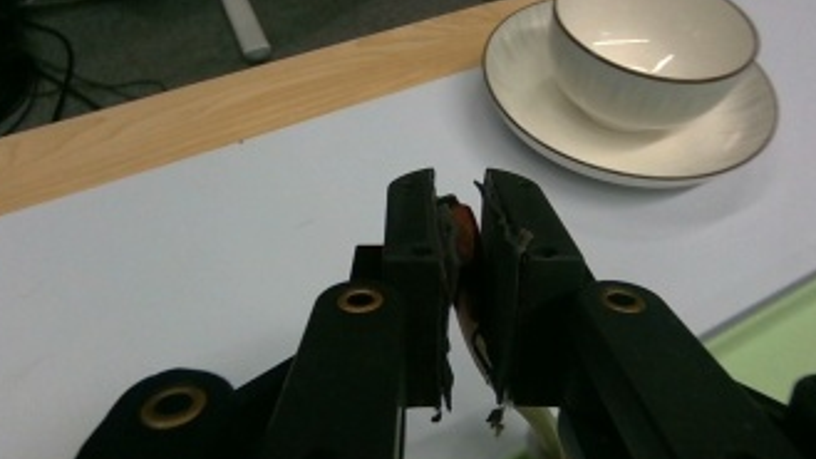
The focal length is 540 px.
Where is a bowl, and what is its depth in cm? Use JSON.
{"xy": [651, 40], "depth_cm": 34.9}
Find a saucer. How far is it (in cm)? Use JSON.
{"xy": [665, 157], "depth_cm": 32.8}
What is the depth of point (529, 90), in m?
0.363
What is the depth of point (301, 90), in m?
0.405
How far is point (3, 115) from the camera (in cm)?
126.6
